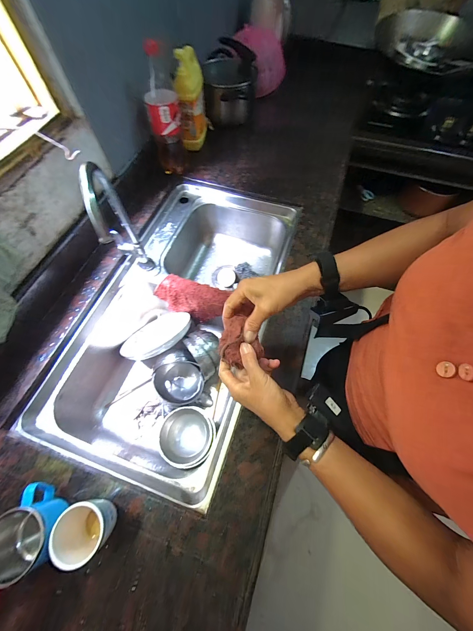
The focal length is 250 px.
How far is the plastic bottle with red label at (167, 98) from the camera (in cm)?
67.8
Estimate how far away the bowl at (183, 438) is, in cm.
59.3
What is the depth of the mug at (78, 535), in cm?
37.4
